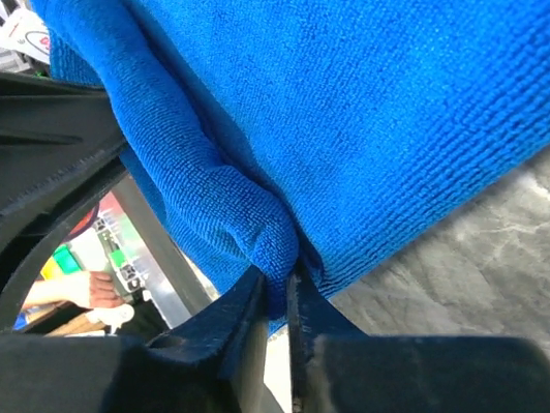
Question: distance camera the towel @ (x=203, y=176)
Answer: 13.1 centimetres.

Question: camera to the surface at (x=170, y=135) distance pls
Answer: 13.5 centimetres.

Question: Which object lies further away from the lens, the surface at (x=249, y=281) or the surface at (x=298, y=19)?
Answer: The surface at (x=249, y=281).

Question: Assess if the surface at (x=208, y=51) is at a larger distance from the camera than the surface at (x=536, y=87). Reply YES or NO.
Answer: YES.

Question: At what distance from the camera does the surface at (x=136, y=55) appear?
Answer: 14.4 centimetres.

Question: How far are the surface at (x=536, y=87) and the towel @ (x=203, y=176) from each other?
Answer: 9.6 centimetres.

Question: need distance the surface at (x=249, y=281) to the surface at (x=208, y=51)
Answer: 7.1 centimetres.

